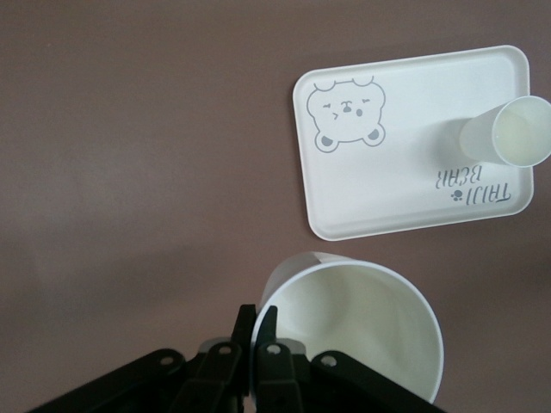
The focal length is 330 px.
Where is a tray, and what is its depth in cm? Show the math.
Position in the image: (387, 169)
Edges: (407, 59), (429, 226)
Apparent size = √((429 - 407)² + (226 - 59)²) = 168 px
True size ≈ 22.2 cm
Distance from the camera = focal length · true size / apparent size = 330 · 22.2 / 168 = 43.6 cm
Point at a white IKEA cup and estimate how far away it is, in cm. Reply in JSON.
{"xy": [349, 305], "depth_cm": 20.6}
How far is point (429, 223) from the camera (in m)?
0.454
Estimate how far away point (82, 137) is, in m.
0.429
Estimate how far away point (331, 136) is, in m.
0.437
